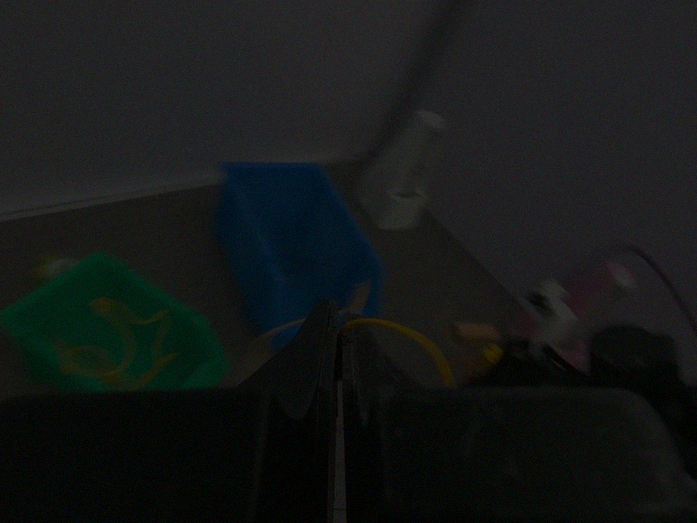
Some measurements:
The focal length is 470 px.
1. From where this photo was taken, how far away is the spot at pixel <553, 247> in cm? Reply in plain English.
About 83.2 cm from the camera.
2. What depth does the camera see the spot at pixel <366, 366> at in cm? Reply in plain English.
The camera is 9.4 cm from the spot at pixel <366, 366>.
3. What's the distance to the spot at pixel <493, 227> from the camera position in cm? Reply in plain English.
The spot at pixel <493, 227> sits about 90.3 cm away.
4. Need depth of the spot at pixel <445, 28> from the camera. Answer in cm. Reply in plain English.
Depth: 85.3 cm.
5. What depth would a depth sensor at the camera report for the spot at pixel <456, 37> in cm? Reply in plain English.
Roughly 85.8 cm from the viewpoint.
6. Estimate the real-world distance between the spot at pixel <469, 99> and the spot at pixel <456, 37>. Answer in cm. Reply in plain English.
Around 11.4 cm, point to point.
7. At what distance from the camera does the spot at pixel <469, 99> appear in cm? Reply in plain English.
I'd estimate 87.1 cm.
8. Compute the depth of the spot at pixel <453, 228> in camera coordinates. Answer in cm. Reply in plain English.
96.9 cm from the camera.
